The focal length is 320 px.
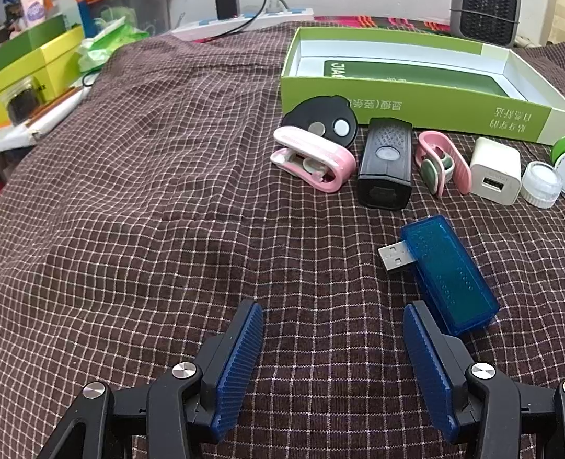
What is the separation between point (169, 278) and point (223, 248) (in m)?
0.030

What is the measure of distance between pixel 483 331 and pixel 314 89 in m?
0.168

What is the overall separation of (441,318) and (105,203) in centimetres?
19.0

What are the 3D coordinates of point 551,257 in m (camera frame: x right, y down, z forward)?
(0.136, 0.016, 0.122)

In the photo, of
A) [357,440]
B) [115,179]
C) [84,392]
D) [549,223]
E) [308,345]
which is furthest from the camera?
[115,179]

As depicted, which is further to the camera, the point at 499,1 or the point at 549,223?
the point at 499,1

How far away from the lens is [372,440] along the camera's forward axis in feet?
0.288

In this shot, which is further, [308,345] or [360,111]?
[360,111]

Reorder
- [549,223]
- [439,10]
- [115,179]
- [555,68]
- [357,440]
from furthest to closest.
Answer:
[439,10] > [555,68] > [115,179] > [549,223] > [357,440]

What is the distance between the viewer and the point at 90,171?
0.197 metres

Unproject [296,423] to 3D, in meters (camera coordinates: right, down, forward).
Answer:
(0.002, 0.066, 0.096)

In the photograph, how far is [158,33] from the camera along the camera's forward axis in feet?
2.004

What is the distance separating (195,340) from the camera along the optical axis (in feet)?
0.403

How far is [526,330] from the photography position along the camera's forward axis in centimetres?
10.2

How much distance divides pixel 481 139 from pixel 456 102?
0.032m

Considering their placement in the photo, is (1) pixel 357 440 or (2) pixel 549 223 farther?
(2) pixel 549 223

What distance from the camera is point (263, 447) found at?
91 mm

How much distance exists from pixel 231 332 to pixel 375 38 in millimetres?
312

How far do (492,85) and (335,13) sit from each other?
0.463 meters

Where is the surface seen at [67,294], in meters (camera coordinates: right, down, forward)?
(-0.116, 0.034, 0.141)

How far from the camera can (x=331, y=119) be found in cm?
18.4

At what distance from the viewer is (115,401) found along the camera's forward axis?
6.9 cm

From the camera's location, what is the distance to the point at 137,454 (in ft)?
0.301
